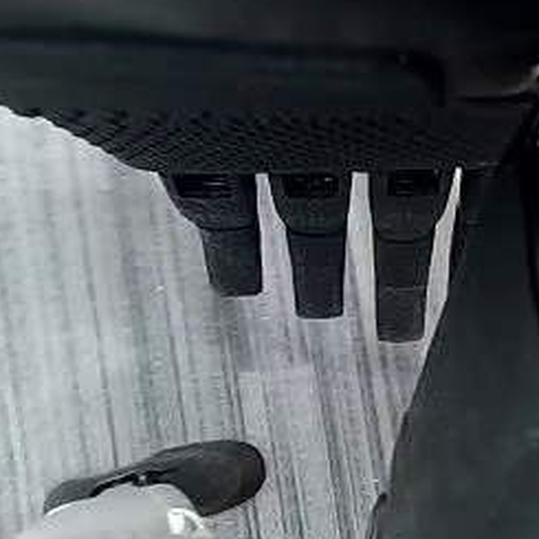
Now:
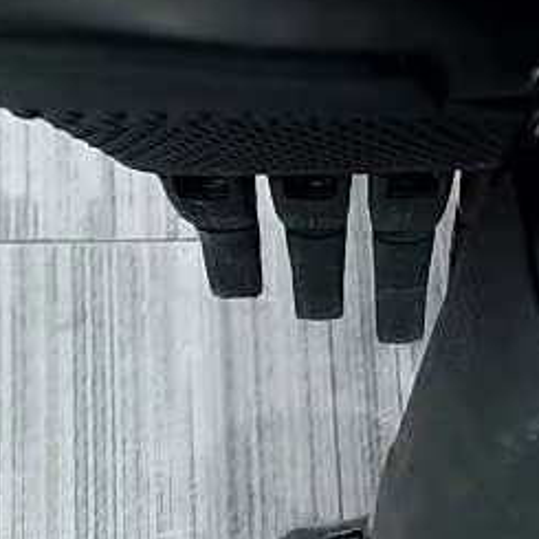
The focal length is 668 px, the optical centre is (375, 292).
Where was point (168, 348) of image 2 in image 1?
out of view
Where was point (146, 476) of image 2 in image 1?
out of view
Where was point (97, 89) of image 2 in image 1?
on the gripper
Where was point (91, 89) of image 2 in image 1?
on the gripper
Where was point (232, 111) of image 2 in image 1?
on the gripper
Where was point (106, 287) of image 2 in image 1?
out of view
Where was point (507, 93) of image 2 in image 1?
on the gripper
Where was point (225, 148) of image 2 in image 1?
on the gripper
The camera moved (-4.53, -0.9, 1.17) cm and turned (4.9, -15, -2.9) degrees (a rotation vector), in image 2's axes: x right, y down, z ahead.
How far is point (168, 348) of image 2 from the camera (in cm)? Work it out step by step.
Match in image 1: out of view, so can't triangulate
Depth by eye: about 59.3 cm
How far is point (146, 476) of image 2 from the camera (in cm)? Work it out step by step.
Match in image 1: out of view, so can't triangulate
Depth by eye: about 57.4 cm
